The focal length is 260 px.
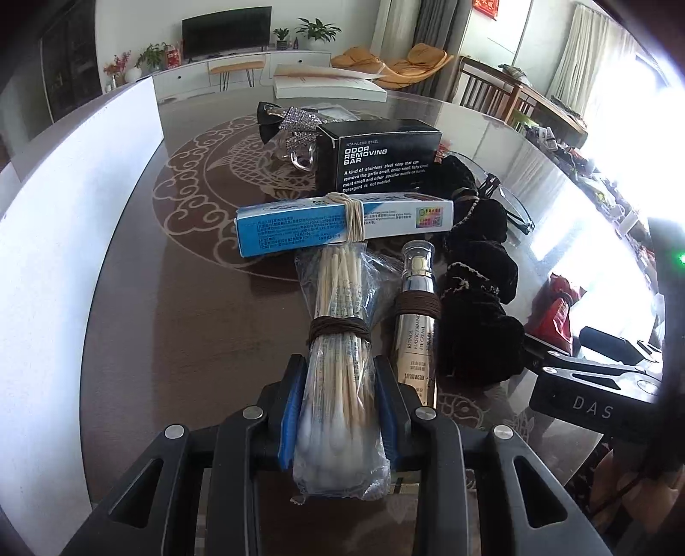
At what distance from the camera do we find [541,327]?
0.472 ft

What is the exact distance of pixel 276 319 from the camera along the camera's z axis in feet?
0.476

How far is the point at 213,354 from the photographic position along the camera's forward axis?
0.424ft

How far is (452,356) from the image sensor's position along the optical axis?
13.1cm

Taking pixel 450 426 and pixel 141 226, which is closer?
pixel 450 426

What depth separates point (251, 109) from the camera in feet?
1.050

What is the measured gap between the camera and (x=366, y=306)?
12.8 centimetres

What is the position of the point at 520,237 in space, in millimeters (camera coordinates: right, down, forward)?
(196, -63, 224)

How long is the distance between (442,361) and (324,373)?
0.234ft

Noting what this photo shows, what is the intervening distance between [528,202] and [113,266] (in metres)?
0.465

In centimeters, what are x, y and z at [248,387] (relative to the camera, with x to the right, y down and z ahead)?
(-4.4, 4.6, 12.3)

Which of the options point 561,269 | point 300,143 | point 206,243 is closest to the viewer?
point 206,243

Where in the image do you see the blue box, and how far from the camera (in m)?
[343,223], 0.147 m

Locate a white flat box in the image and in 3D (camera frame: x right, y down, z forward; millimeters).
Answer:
(330, 88), at (-9, -373, 363)

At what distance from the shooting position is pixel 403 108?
398 millimetres

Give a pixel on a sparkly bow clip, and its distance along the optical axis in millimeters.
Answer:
(291, 124), 168 millimeters

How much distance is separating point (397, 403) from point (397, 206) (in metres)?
0.118

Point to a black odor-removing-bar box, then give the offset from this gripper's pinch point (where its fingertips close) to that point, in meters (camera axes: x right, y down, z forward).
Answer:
[381, 156], offset (0.034, -0.138, 0.043)

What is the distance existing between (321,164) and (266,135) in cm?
6.4

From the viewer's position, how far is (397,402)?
0.082 m

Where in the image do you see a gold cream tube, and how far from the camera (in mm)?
[418,329], 128 mm

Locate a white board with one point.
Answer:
[64,240]

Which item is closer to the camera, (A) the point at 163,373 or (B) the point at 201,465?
(B) the point at 201,465
